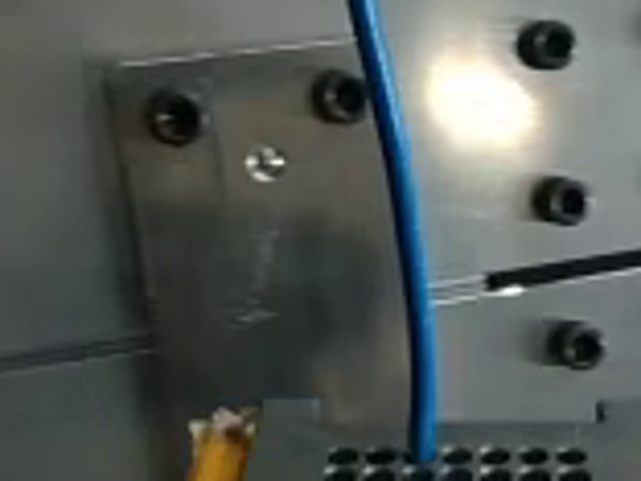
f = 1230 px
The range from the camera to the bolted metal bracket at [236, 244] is 229 millimeters.
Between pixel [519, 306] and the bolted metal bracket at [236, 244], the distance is 59 millimeters.
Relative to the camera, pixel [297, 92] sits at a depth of 228 millimeters.
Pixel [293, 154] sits 228 millimeters from the camera.
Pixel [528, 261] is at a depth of 244 millimeters.
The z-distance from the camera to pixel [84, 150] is 227 millimeters.
